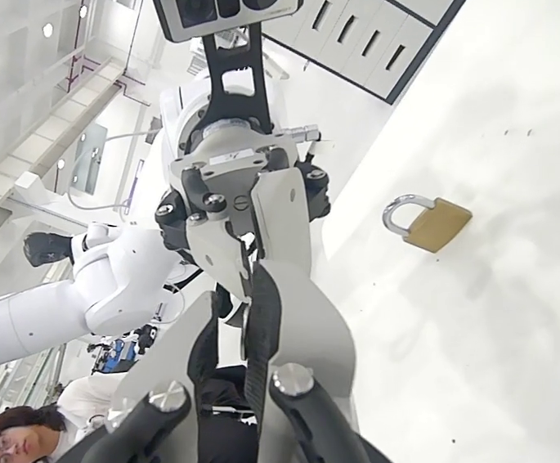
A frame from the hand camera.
Point to the brass padlock, then give the depth in centimetres.

(432,226), 35 centimeters

